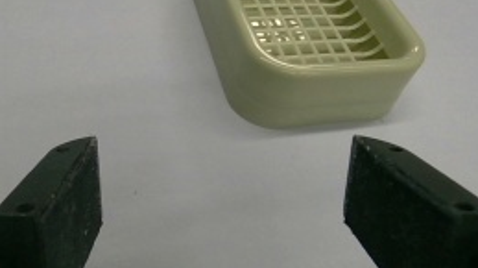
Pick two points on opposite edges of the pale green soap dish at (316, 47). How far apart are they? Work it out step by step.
True size ≈ 9.3 cm
Opposite edges: (206, 29), (399, 11)
Size in the image = √((399 - 206)² + (29 - 11)²) = 194 px
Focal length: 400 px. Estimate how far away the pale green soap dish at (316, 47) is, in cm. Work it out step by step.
Depth = focal length × true size / size in the image = 400 × 9.3 / 194 = 19.2 cm
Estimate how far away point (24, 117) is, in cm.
17.2
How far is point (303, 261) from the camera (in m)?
0.148
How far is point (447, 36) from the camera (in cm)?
24.0
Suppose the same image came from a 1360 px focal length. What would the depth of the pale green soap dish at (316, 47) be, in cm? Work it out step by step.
Depth = focal length × true size / size in the image = 1360 × 9.3 / 194 = 65.2 cm
